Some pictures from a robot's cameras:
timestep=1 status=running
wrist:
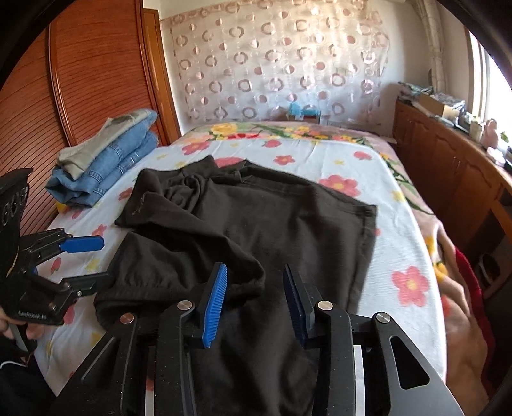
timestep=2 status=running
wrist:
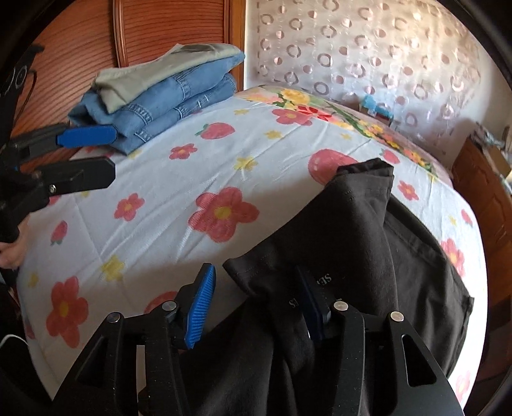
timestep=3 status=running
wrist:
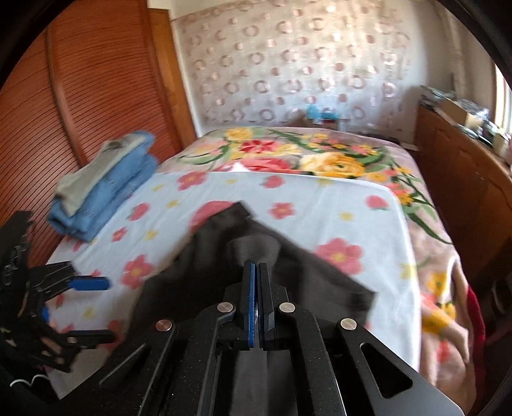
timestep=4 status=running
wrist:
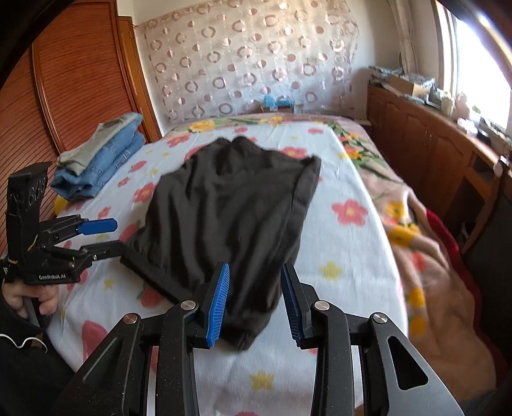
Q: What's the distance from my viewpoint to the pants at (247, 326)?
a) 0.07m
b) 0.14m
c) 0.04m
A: b
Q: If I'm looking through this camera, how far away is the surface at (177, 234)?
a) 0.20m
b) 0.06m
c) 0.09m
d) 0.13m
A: a
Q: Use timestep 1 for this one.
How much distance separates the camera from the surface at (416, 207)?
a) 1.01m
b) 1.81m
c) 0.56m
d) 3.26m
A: c
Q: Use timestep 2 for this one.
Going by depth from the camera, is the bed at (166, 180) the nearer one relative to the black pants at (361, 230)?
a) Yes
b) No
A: b
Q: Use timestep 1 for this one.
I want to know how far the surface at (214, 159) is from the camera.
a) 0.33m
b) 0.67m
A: a
